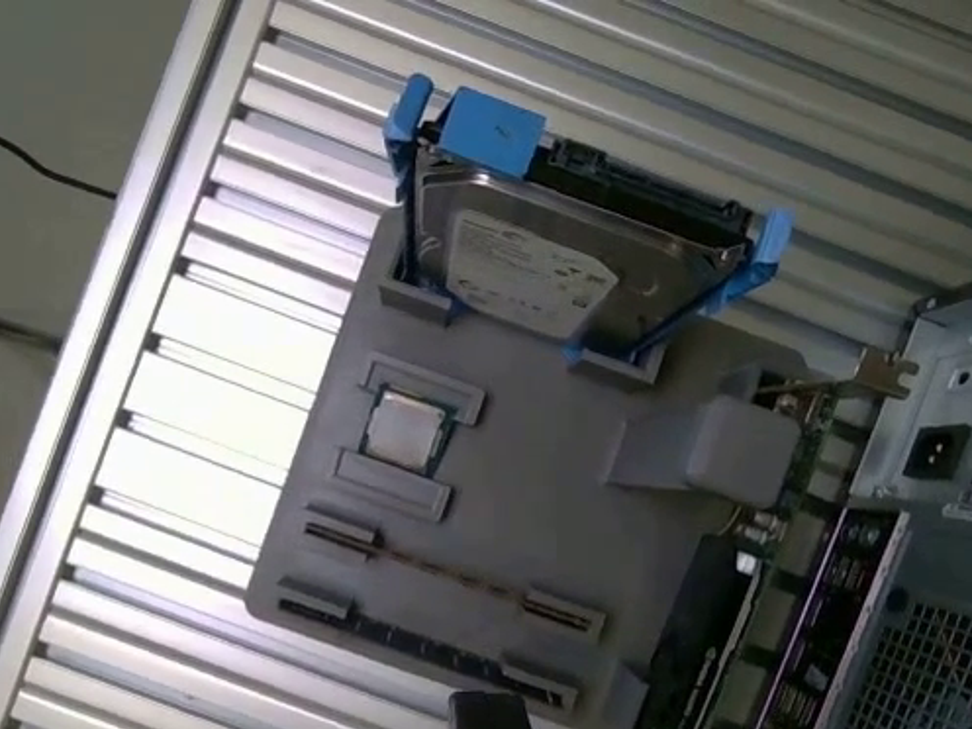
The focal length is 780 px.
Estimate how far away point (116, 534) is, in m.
0.37
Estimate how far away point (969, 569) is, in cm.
27.5
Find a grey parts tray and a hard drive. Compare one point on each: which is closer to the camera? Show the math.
Grey parts tray: pixel (451, 539), depth: about 36.6 cm
Hard drive: pixel (584, 249), depth: about 24.2 cm
Comparison: 24.2 < 36.6
Closer to the camera: hard drive
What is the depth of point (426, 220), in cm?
26.4
